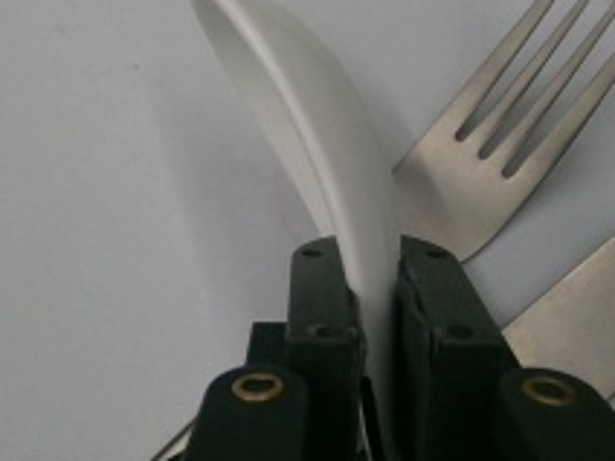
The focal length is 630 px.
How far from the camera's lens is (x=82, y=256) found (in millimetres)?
124

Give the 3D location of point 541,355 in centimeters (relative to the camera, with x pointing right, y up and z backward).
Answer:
(4.0, -2.2, -10.9)

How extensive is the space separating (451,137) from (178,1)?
0.229 ft

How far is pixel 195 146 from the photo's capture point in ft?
0.428

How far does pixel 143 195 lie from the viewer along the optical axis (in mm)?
128

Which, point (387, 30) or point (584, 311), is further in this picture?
point (387, 30)

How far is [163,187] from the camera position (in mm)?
128

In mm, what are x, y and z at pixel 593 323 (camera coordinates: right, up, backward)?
(50, -16, -110)

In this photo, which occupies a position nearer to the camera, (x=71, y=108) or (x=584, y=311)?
(x=584, y=311)

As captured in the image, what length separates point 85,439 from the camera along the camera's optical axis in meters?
0.111

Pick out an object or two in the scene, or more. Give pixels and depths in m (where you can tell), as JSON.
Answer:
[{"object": "metal fork", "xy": [465, 192], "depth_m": 0.121}, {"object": "spoon", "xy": [306, 140]}]

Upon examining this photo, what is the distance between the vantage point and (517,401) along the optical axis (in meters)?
0.065

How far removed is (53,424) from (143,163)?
5.3 centimetres

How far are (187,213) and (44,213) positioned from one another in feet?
0.098

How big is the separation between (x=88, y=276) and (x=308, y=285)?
5.5 centimetres

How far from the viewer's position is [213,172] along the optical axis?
0.420ft

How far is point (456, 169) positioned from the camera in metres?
0.123

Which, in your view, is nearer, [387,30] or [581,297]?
[581,297]
